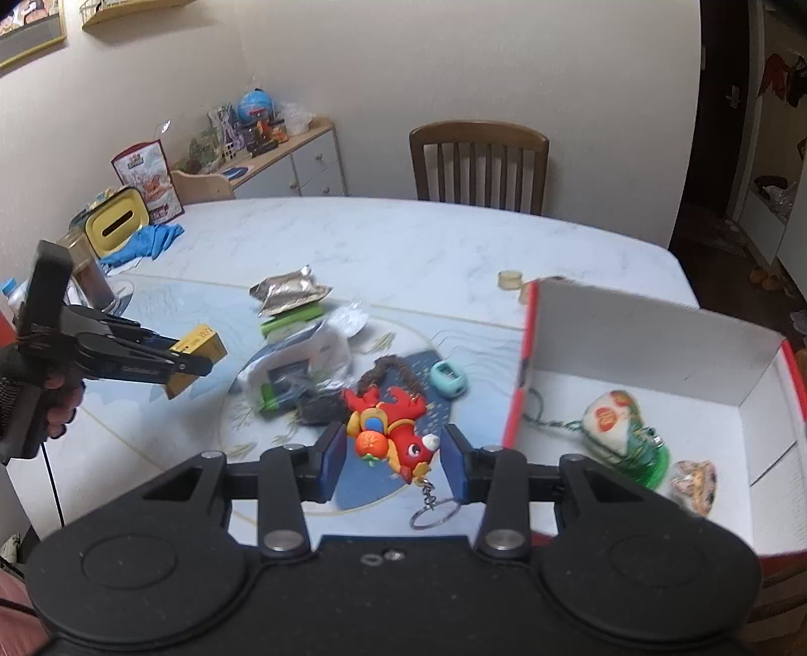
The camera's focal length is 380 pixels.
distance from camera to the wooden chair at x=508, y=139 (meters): 1.014
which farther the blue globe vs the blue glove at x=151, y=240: blue globe
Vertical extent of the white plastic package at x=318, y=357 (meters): 0.062
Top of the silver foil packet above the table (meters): 0.046
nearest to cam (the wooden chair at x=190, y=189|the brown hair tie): brown hair tie
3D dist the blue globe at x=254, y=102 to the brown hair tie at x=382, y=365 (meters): 1.278
